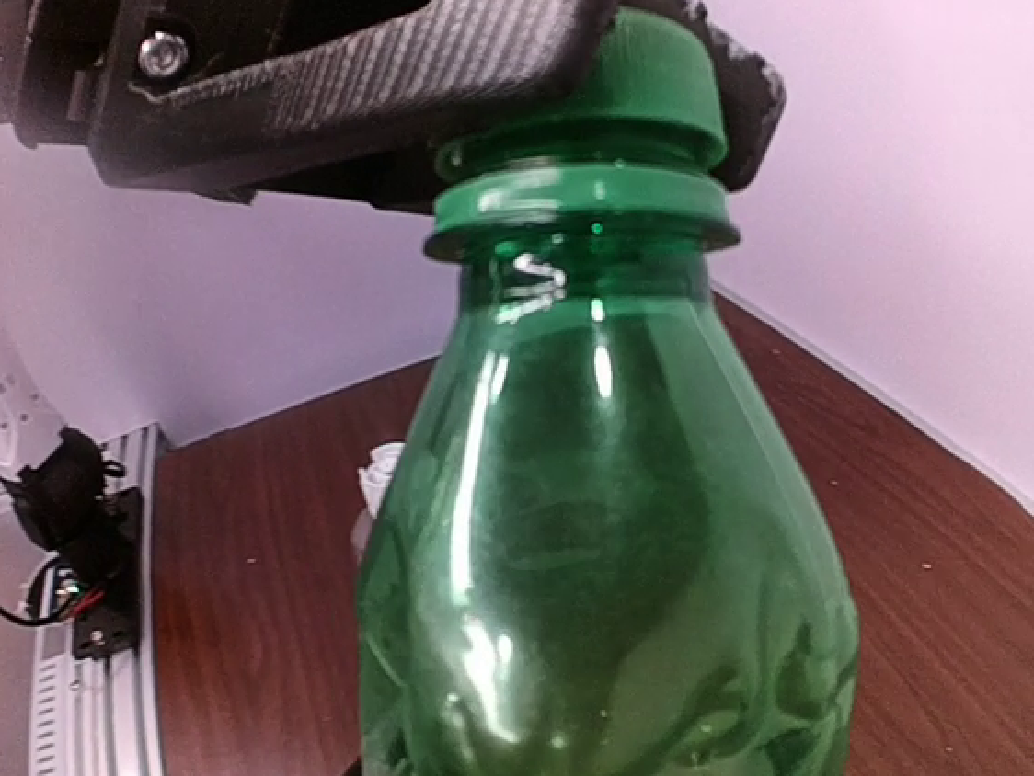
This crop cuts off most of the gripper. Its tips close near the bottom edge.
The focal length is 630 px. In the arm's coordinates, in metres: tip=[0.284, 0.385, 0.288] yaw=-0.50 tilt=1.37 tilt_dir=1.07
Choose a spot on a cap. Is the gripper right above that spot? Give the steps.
Cap: at (617, 78)
Where the gripper would land: (589, 738)
Offset right in the picture ≈ 0.007 m
Offset up in the picture ≈ 0.021 m
Picture right, in the arm's axes = (cos(yaw), sin(yaw)) = (cos(-0.50), sin(-0.50)) = (0.878, -0.479)
Picture up, in the arm's axes = (-sin(yaw), cos(yaw)) = (0.479, 0.878)
Move = offset right × picture right + offset up × picture up = 0.007 × (0.878, -0.479) + 0.021 × (0.479, 0.878) = (0.016, 0.015) m
New position = tip + move = (0.284, 0.385) + (0.016, 0.015) = (0.300, 0.400) m
Length of the move = √(0.016² + 0.015²) = 0.022 m
Lined up (within 0.02 m)? 0.022 ≥ 0.02, so no
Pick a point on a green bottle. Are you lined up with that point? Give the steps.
Green bottle: at (598, 593)
Where the gripper would land: (589, 738)
Offset right in the picture ≈ 0.003 m
Offset up in the picture ≈ -0.009 m (measured in the arm's xy plane; from this camera angle, the point appears above the landing spot)
Picture right, in the arm's axes = (cos(yaw), sin(yaw)) = (cos(-0.50), sin(-0.50)) = (0.878, -0.479)
Picture up, in the arm's axes = (-sin(yaw), cos(yaw)) = (0.479, 0.878)
Move = offset right × picture right + offset up × picture up = 0.003 × (0.878, -0.479) + (-0.009) × (0.479, 0.878) = (-0.002, -0.009) m
New position = tip + move = (0.284, 0.385) + (-0.002, -0.009) = (0.282, 0.376) m
Length of the move = √((-0.002)² + (-0.009)²) = 0.009 m
Lined up (within 0.02 m)? 0.009 < 0.02, so yes
